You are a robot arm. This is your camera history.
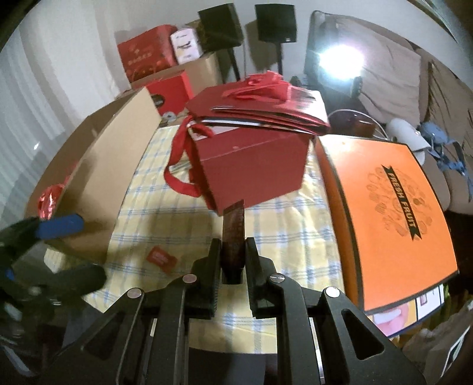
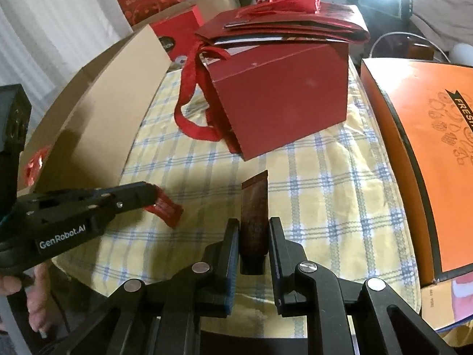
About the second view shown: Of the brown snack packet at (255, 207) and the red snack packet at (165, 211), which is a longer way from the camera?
The red snack packet

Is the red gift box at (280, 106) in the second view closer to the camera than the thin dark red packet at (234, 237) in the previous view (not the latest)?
Nope

